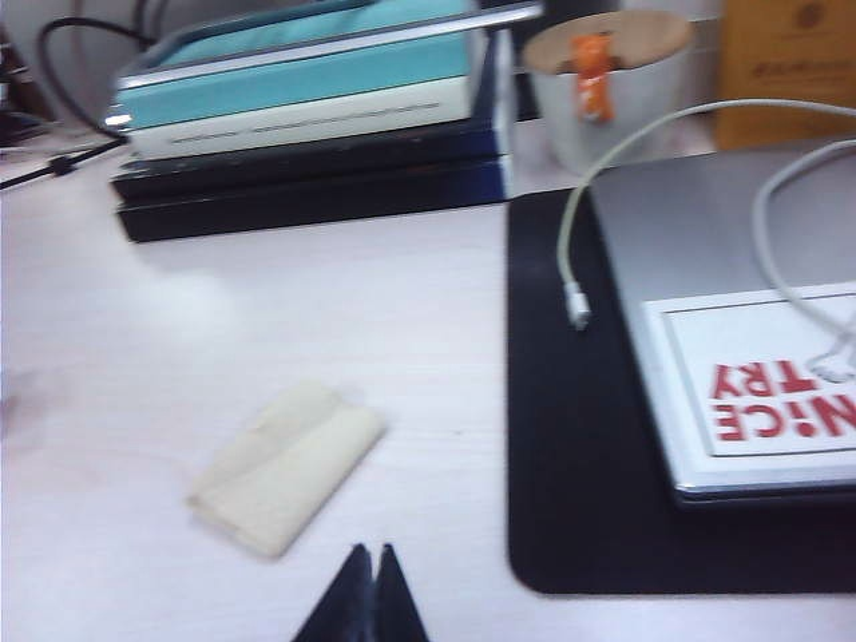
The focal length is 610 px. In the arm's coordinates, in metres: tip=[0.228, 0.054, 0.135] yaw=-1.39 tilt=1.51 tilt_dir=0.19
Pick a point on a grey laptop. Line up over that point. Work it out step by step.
Grey laptop: at (751, 391)
Spot straight below the gripper: below the image
Gap right in the image ≈ 0.107 m
Gap up in the image ≈ 0.114 m
Image right, in the arm's axes = (cos(yaw), sin(yaw)) = (cos(-1.39), sin(-1.39)) = (0.180, -0.984)
Image up, in the arm's axes = (-sin(yaw), cos(yaw)) = (0.984, 0.180)
Move = gap right × image right + gap up × image up = 0.107 × (0.180, -0.984) + 0.114 × (0.984, 0.180) = (0.131, -0.085) m
Goal = tip + move = (0.228, 0.054) + (0.131, -0.085) = (0.359, -0.031) m
Length of the move = √(0.131² + (-0.085)²) = 0.156 m
Lined up before moving (within 0.02 m)? 0.156 ≥ 0.02, so no
